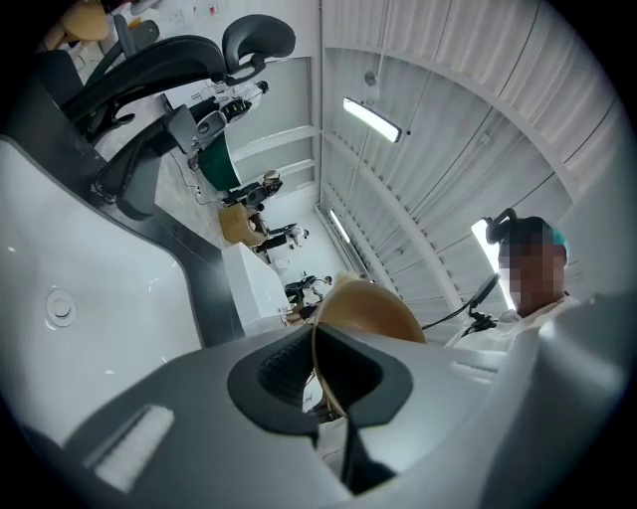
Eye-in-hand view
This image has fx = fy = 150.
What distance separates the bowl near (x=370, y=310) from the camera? 0.14 meters.
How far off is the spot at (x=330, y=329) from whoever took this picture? 0.09 meters.
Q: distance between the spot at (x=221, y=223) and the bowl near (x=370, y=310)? 2.78 meters.
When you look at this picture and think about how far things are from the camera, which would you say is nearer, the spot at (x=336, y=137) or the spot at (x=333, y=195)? The spot at (x=336, y=137).
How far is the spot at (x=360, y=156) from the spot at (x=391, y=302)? 3.16 meters.
